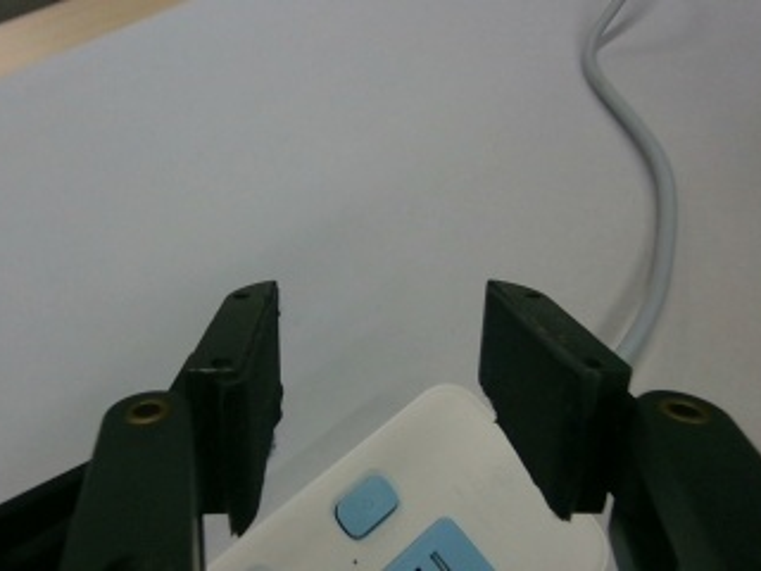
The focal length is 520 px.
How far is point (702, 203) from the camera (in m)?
0.259
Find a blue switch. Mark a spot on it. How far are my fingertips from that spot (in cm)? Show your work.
Where the fingertips would meet: at (384, 320), depth ≈ 11.4 cm
Blue switch: at (369, 503), depth ≈ 15.3 cm
Forward = object depth - fingertip depth = 15.3 - 11.4 = 3.9 cm
Right of the fingertips ≈ -0.1 cm
Down from the fingertips ≈ 5.7 cm
Straight-line distance = sqrt(forward^2 + right^2 + down^2) = sqrt(3.9^2 + (-0.1)^2 + 5.7^2) = 6.9 cm
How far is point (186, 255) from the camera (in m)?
0.237
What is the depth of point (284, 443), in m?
0.191
